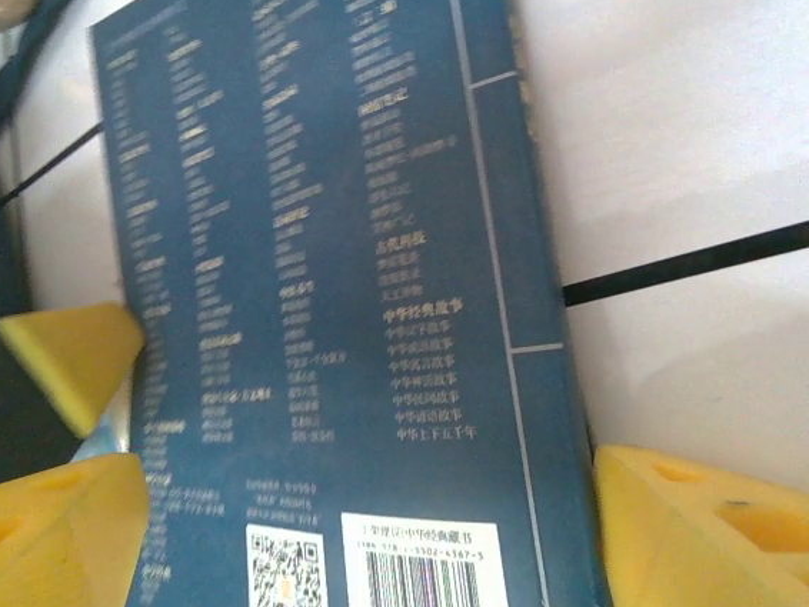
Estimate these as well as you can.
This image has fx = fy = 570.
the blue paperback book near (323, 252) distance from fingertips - 5.0 cm.
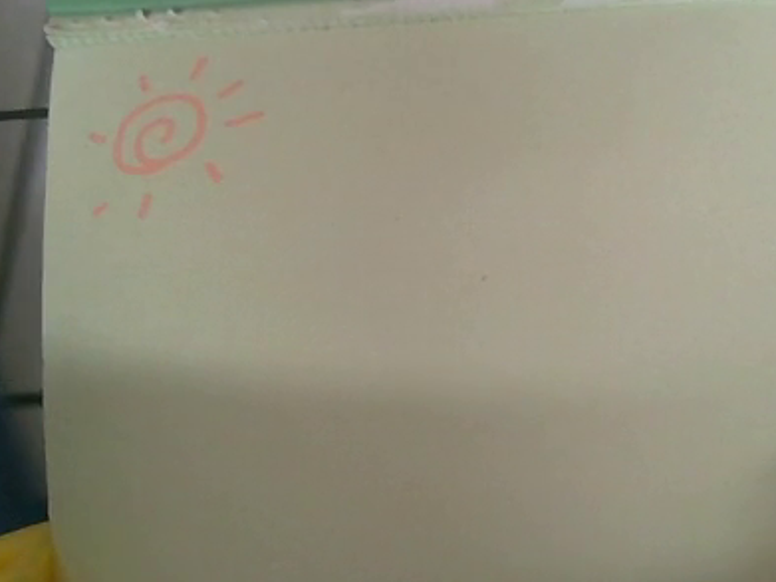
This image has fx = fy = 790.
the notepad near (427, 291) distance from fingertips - 3.6 cm.
